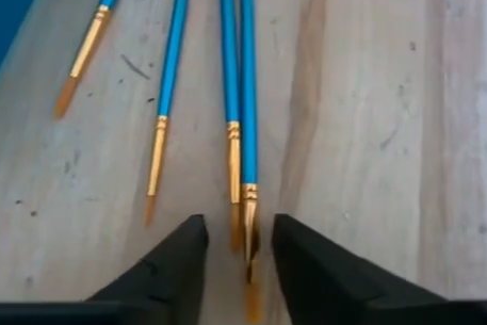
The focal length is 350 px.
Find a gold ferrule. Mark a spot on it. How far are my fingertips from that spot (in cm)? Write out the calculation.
Where the fingertips would meet: pixel (236, 226), depth ≈ 11.0 cm
Gold ferrule: pixel (93, 35), depth ≈ 11.2 cm
Ahead = object depth − fingertip depth = 11.2 − 11.0 = 0.2 cm
Right of the fingertips ≈ -4.6 cm
Down from the fingertips ≈ -6.2 cm
Total distance = √(ahead² + right² + down²) = √(0.2² + (-4.6)² + (-6.2)²) = 7.7 cm
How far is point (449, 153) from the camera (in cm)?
10.9
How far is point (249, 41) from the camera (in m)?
0.11
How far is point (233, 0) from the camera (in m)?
0.12
